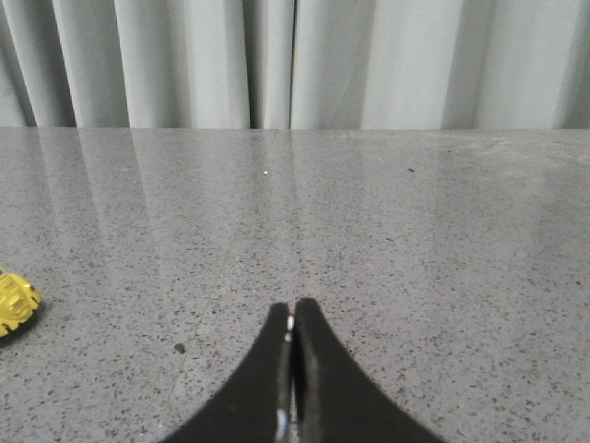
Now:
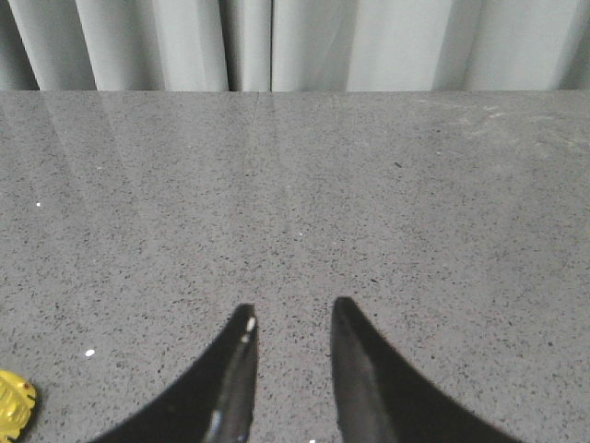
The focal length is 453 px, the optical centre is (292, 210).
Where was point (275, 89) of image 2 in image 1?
[293, 127]
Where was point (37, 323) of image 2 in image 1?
[49, 261]
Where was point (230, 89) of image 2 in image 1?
[252, 127]
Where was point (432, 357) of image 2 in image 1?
[452, 289]
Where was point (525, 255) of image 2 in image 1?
[543, 225]
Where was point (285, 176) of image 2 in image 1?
[301, 175]
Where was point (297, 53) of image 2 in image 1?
[314, 93]
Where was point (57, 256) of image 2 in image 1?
[77, 219]
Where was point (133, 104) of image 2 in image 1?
[161, 135]
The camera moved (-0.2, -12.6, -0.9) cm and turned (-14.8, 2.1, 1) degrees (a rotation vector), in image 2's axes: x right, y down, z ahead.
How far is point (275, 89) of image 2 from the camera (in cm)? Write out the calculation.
Same point in image 1: (293, 127)
Lens distortion: small
Without the rotation = (293, 127) rotated by (14.8, -2.1, -1) degrees = (273, -3)
Parallax in y = -3 - 89 = -92 px
Pixels from centre = -3 - 210 = -213 px
Depth = (focal length * move down - pixels from centre * move ahead) / parallax = (453 * (-12.6) - (-213) * (-0.9)) / (-92) = (-5707.8 - 191.7) / (-92) = -5899.5 / (-92) = 64.1 cm
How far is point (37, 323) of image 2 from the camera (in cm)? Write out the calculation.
Same point in image 1: (49, 261)
Lens distortion: small
Without the rotation = (49, 261) rotated by (14.8, -2.1, -1) degrees = (26, 148)
Parallax in y = 148 - 323 = -175 px
Pixels from centre = 148 - 210 = -62 px
Depth = (focal length * move down - pixels from centre * move ahead) / parallax = (453 * (-12.6) - (-62) * (-0.9)) / (-175) = (-5707.8 - 55.8) / (-175) = -5763.6 / (-175) = 32.9 cm
